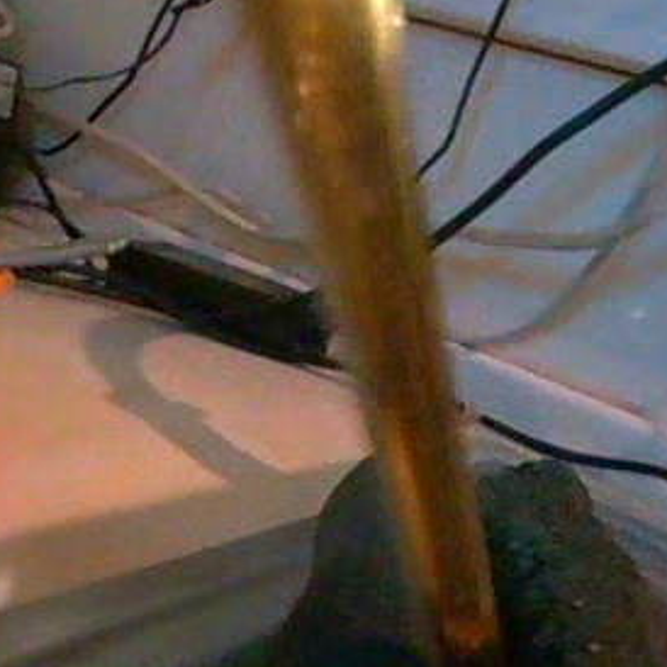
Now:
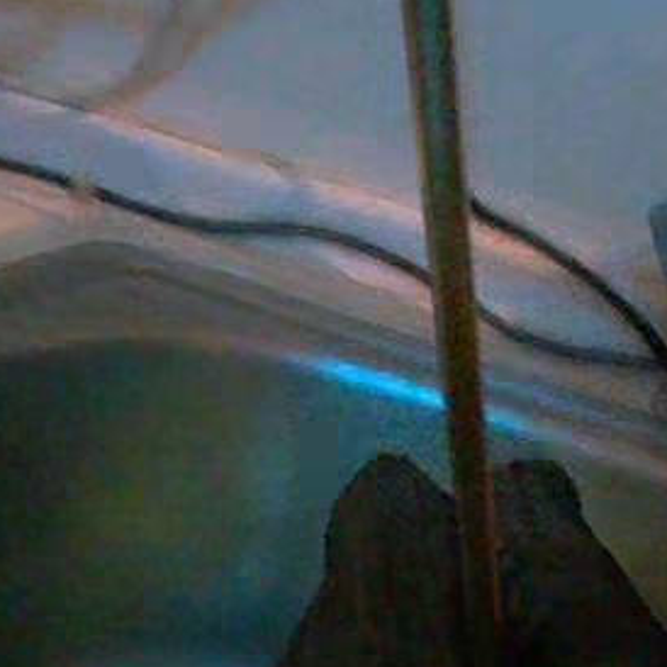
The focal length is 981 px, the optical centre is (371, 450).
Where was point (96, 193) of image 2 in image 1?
[480, 419]
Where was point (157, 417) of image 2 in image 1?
hidden
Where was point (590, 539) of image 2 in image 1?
on the gripper
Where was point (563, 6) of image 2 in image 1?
out of view
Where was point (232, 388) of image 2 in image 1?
hidden
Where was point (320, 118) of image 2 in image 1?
out of view
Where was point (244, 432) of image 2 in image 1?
hidden
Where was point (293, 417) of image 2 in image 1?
hidden
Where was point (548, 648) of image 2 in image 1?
on the gripper
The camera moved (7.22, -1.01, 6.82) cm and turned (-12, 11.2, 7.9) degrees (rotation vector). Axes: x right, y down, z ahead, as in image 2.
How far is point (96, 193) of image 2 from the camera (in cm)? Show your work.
In image 1: (480, 419)
Lens distortion: small
Without the rotation = (480, 419) rotated by (12, -11.2, -7.9) degrees = (268, 207)
Disparity in x = 268 − 96 = 172 px
Pixels from centre = 268 − 371 = -103 px
Depth = (focal length × move right − pixels from centre × move ahead) / disparity = (981 × 7.22 − (-103) × 6.82) / 172 = (7082.82 − (-702.46)) / 172 = 7785.28 / 172 = 45.3 cm
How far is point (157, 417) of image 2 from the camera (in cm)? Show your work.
In image 1: hidden, so can't triangulate
Estimated depth ≈ 35.2 cm
